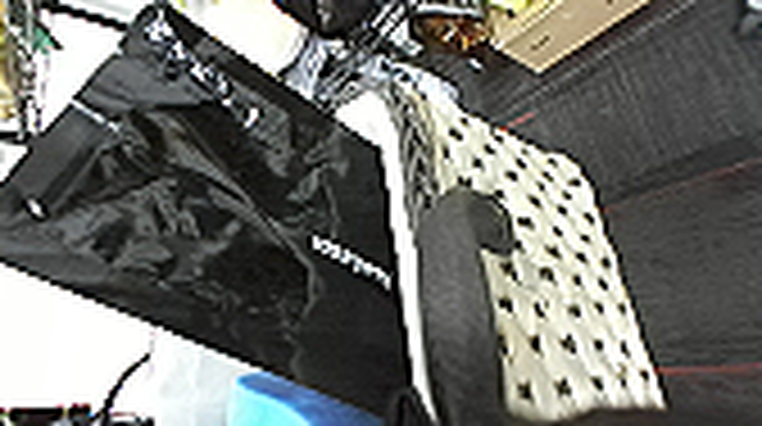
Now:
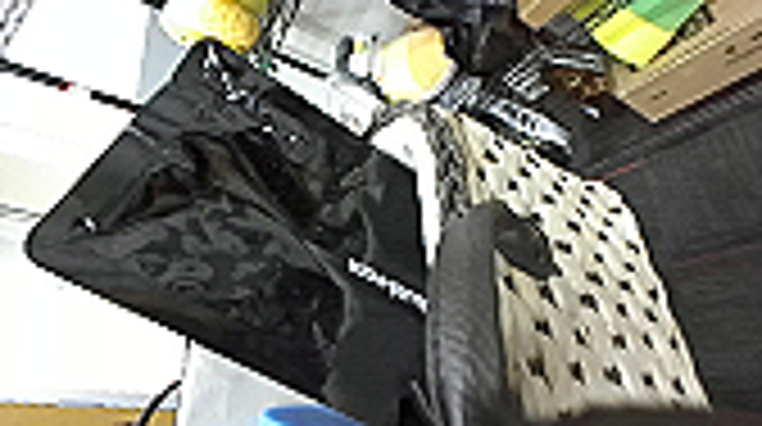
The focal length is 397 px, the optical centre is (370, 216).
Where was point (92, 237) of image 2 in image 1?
moved
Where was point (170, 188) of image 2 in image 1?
moved
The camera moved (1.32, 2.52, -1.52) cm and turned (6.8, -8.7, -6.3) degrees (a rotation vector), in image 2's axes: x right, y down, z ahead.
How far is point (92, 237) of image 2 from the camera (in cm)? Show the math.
In image 1: it moved, so can't triangulate
Depth by eye ~ 17.4 cm
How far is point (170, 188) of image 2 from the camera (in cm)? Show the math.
In image 1: it moved, so can't triangulate
Depth by eye ~ 19.2 cm
